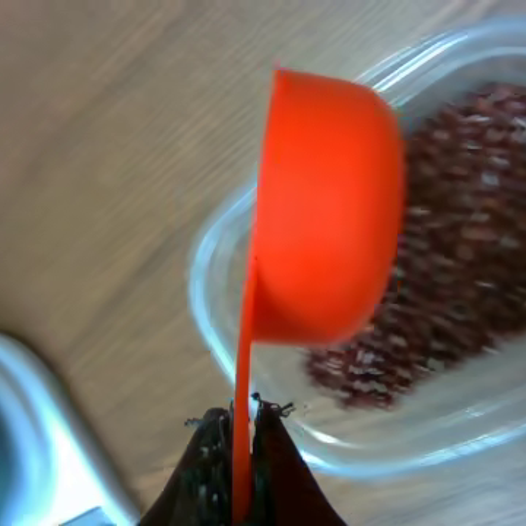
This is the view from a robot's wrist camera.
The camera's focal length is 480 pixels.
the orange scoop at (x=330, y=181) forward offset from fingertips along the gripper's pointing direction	0.027m
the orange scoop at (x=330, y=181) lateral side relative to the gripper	right
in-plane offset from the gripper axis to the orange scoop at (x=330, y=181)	right by 0.017m and up by 0.044m
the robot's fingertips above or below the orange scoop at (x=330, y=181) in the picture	below
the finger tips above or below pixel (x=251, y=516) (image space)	above
